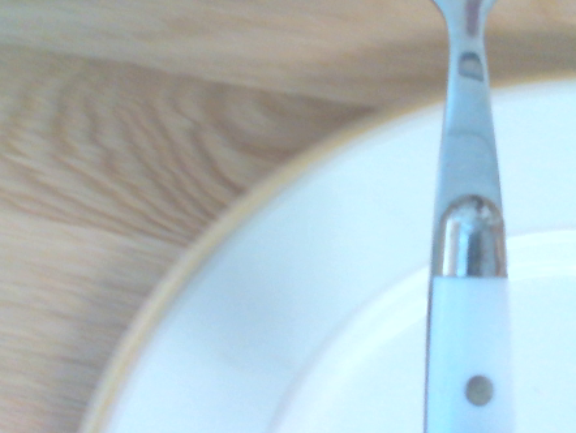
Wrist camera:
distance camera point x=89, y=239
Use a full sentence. The range from the camera to point x=89, y=239 is 22.4 cm.
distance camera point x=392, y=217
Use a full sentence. The range from the camera to point x=392, y=217 is 20.6 cm.
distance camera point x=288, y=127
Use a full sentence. The range from the camera to point x=288, y=127 is 23.0 cm.
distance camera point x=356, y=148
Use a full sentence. The range from the camera to point x=356, y=148 is 20.3 cm.
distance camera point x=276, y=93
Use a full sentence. The range from the camera to point x=276, y=93 is 23.1 cm.
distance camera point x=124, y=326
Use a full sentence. The range from the camera to point x=124, y=326 is 22.2 cm.
